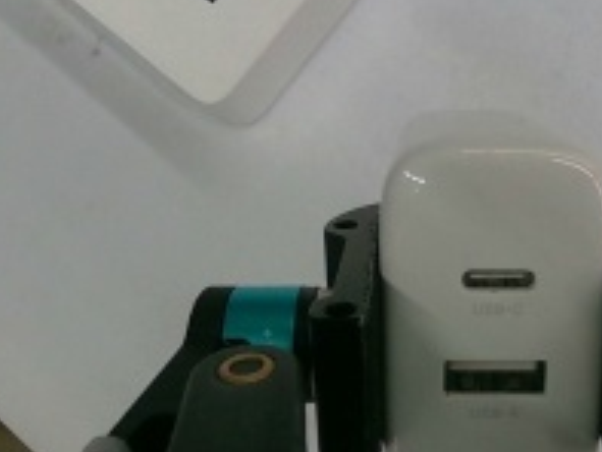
How much distance separates the camera from the point at [456, 255]?
A) 8.5 centimeters B) 5.1 centimeters C) 14.1 centimeters D) 3.1 centimeters
-> A)
Say the depth of the white USB charger at [496, 325].
A) 8.6 centimeters B) 5.0 centimeters C) 2.9 centimeters
-> A)
Which one's nearer, the point at [432, 99] or the point at [44, 1]?
A) the point at [44, 1] B) the point at [432, 99]
-> B)
Are the camera and the point at [194, 200] separated by more than 10 centimeters?
A) Yes B) No
-> A)
how far is the point at [166, 41] from the white USB charger at [496, 325] in real life
A) 10.4 centimeters B) 15.9 centimeters C) 4.4 centimeters D) 6.8 centimeters
-> B)
the camera and the point at [166, 41] less than 30 centimeters apart?
A) Yes B) No
-> A)
Checking: how far is the point at [585, 83] from my camera right now?
A) 20.5 centimeters B) 9.7 centimeters C) 4.6 centimeters
-> A)
